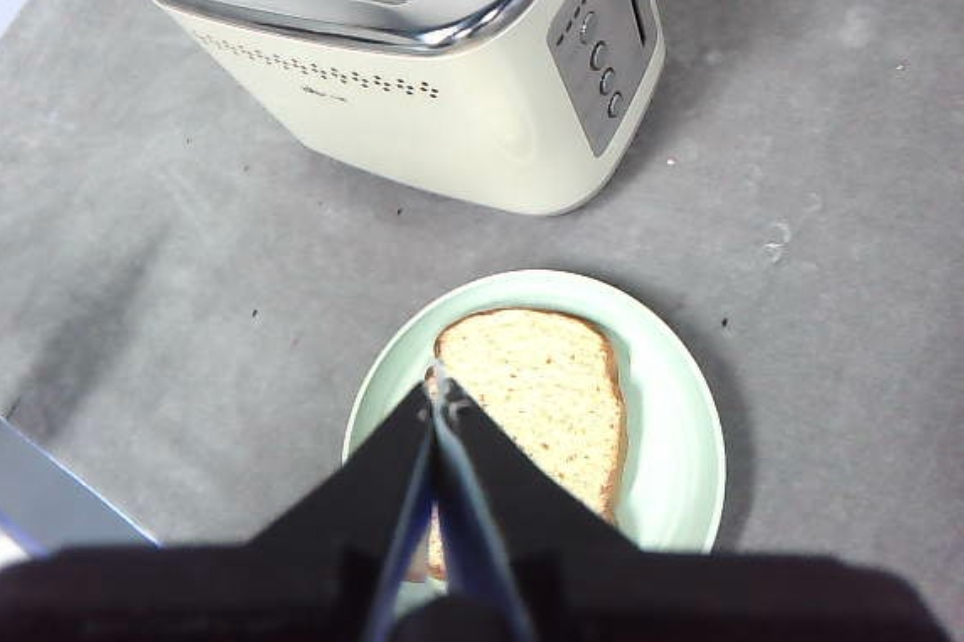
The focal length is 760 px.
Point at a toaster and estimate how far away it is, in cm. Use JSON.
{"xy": [452, 37], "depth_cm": 31.1}
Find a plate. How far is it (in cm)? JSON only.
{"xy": [669, 508], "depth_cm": 36.9}
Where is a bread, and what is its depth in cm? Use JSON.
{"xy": [538, 369], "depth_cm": 41.1}
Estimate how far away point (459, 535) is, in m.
0.102
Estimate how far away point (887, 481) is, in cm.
34.3
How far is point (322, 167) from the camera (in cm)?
55.0
